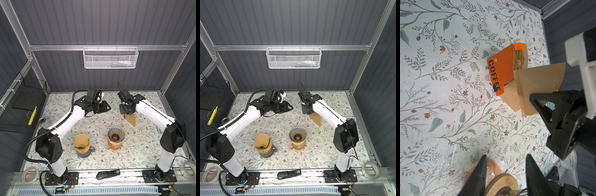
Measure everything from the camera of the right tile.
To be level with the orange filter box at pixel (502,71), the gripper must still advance 9.7 in.
